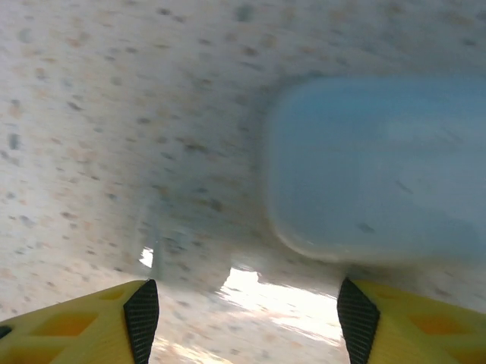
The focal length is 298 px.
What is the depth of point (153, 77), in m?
0.086
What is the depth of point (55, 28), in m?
0.087
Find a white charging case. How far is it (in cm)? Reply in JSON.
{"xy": [380, 167], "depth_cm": 8.2}
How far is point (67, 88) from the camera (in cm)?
9.1
